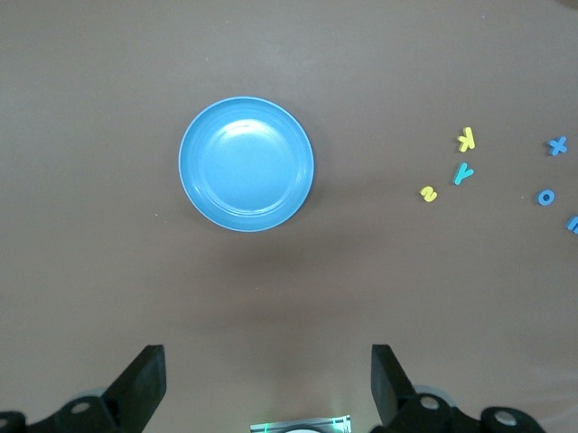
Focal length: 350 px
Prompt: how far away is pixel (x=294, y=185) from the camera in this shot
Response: 21.0 in

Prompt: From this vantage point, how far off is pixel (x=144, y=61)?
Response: 19.4 in

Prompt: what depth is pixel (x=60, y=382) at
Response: 25.1 in

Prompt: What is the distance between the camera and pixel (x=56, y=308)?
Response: 23.5 in

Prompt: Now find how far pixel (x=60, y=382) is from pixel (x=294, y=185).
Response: 22.2 in

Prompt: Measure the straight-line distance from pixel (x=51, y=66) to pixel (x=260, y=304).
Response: 18.7 in

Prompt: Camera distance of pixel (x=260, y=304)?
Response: 23.6 in

